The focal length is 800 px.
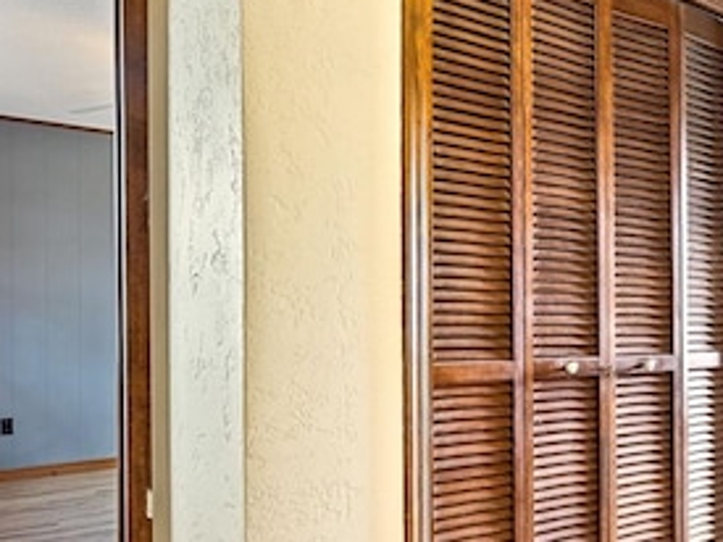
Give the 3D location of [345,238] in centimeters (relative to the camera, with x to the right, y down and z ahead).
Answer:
(-2, -7, 176)

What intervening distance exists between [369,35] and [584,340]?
100 centimetres

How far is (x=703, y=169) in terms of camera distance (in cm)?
249

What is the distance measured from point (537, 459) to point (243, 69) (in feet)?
3.96

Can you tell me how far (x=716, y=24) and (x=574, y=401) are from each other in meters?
1.36

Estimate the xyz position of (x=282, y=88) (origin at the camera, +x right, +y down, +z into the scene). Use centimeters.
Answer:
(-15, -37, 169)

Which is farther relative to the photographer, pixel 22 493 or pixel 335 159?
pixel 22 493

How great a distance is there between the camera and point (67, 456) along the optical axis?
5994mm

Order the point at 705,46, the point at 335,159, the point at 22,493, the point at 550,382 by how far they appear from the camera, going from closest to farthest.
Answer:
the point at 335,159 < the point at 550,382 < the point at 705,46 < the point at 22,493

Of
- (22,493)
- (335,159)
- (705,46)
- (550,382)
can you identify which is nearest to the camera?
(335,159)

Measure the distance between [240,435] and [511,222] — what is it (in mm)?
870

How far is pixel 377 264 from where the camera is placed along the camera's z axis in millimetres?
1794

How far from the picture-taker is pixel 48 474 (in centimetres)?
587

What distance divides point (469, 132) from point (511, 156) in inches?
5.4

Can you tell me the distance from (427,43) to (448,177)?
1.03 ft

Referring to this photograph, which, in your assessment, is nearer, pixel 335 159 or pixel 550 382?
pixel 335 159

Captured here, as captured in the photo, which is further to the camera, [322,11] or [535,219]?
[535,219]

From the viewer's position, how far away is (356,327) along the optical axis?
1760mm

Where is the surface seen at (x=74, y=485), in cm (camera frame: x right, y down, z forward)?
(-182, 140, 550)

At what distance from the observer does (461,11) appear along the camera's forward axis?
6.58 ft

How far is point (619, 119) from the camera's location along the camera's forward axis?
7.53ft

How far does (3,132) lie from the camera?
589 centimetres

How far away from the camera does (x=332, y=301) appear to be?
1.73 meters
